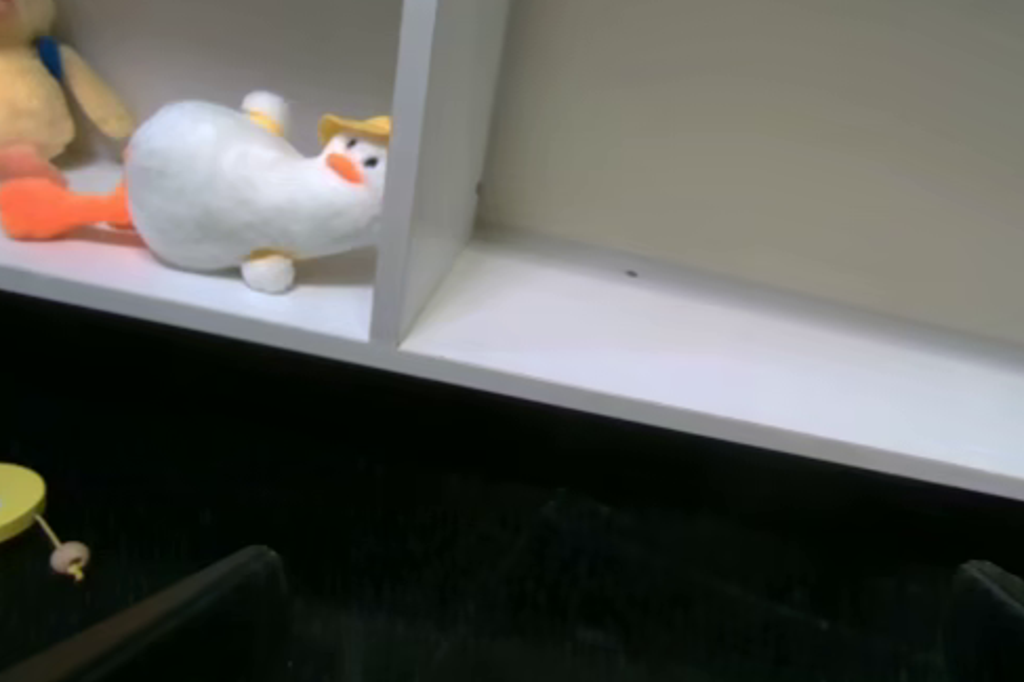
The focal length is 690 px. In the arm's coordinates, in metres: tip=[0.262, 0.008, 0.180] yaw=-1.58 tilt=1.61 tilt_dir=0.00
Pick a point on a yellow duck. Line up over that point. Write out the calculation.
Yellow duck: at (11, 123)
Going straight down, the gripper lands: below the picture
Error right in the picture: about -0.321 m
Error up in the picture: about 0.291 m
Picture right, in the arm's axes = (cos(yaw), sin(yaw)) = (cos(-1.58), sin(-1.58)) = (-0.009, -1.000)
Picture up, in the arm's axes = (-sin(yaw), cos(yaw)) = (1.000, -0.009)
Move = error right * picture right + error up * picture up = -0.321 * (-0.009, -1.000) + 0.291 * (1.000, -0.009) = (0.294, 0.318) m
New position = tip + move = (0.262, 0.008) + (0.294, 0.318) = (0.556, 0.326) m
Distance to move = sqrt(0.294^2 + 0.318^2) = 0.433 m
Lined up already (within 0.02 m)? 0.433 >= 0.02, so no
